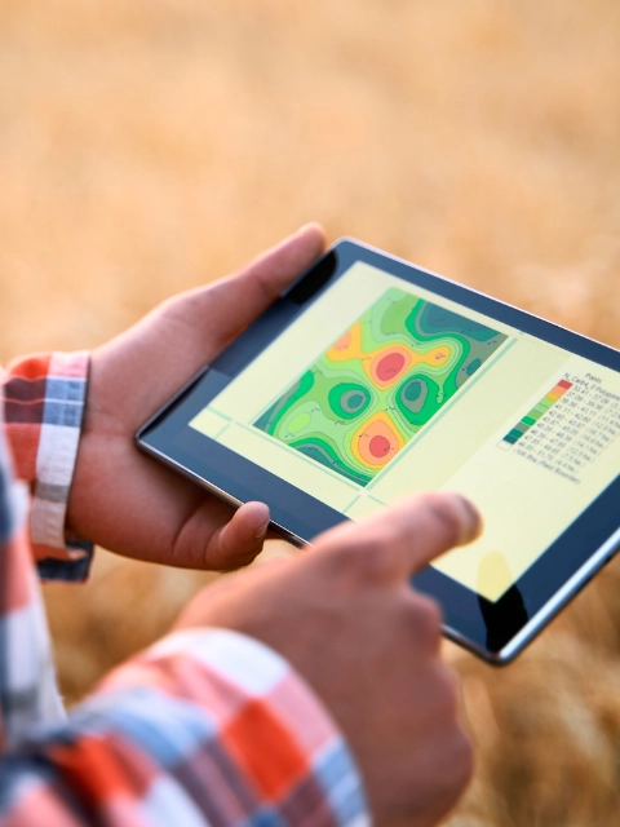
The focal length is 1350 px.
[INFO] the shirt cuff seen at (211, 741) observed depth: 53.6 centimeters
